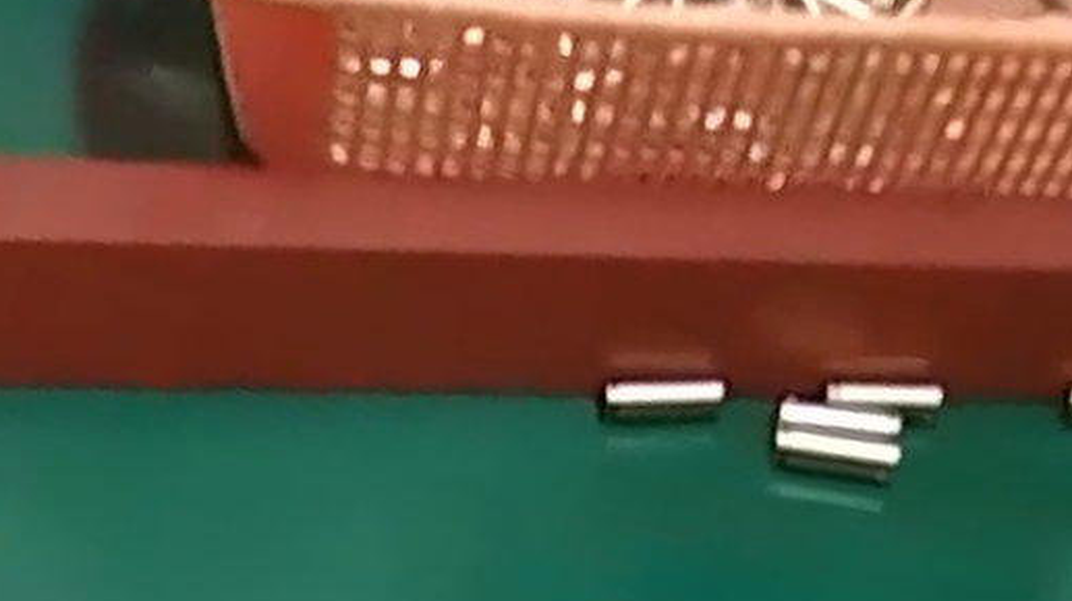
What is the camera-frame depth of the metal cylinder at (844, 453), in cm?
33.9
